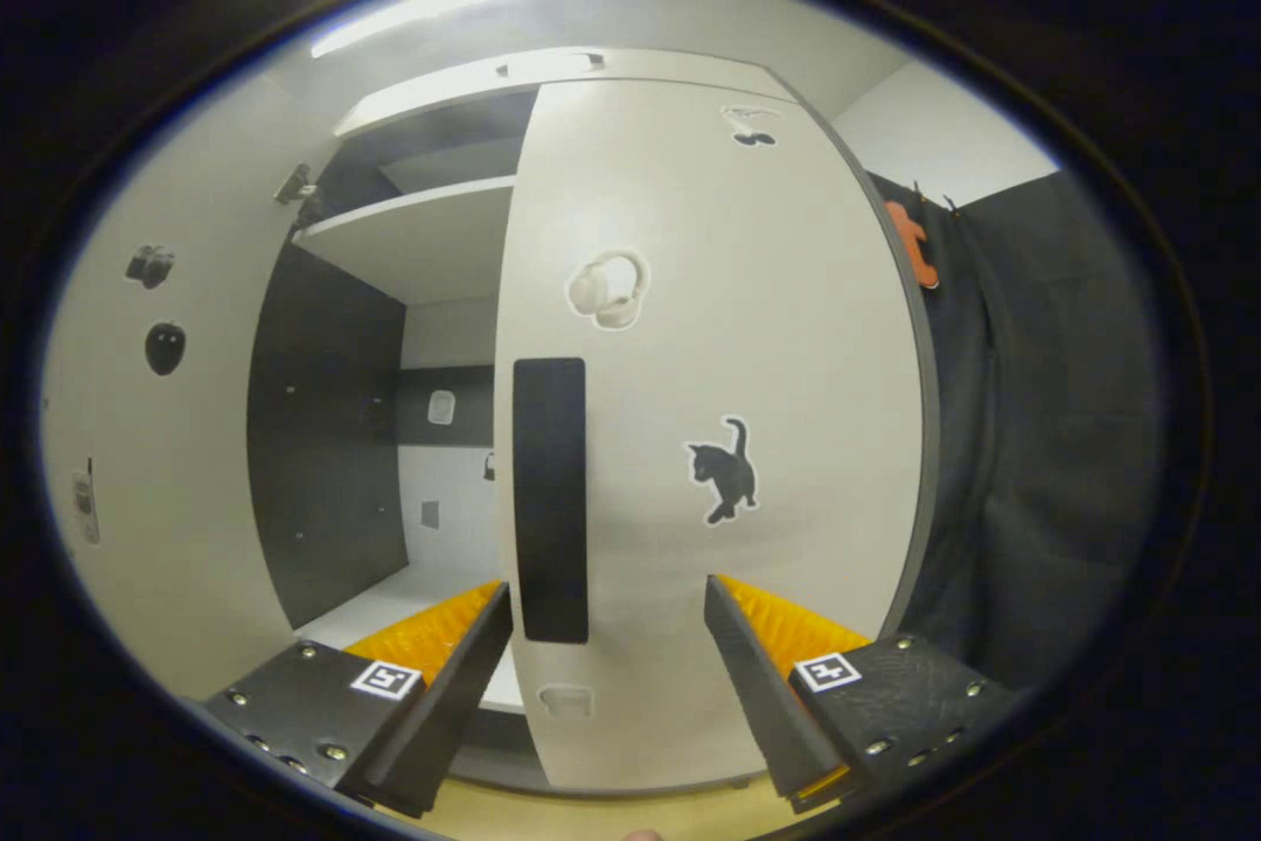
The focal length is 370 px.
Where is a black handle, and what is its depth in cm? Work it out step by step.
Location: (550, 502)
Endpoints: (514, 501), (586, 500)
Span in the image = √((586 − 514)² + (501 − 500)²) = 72 px
Actual span ≈ 2.9 cm
Depth = focal length × actual span ÷ span in the image = 370 × 2.9 ÷ 72 = 14.9 cm
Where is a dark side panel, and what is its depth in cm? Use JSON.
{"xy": [321, 443], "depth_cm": 30.6}
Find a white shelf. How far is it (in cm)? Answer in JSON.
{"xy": [413, 233], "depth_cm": 27.8}
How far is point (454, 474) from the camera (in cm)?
47.6
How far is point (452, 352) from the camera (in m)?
0.483
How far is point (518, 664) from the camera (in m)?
0.183
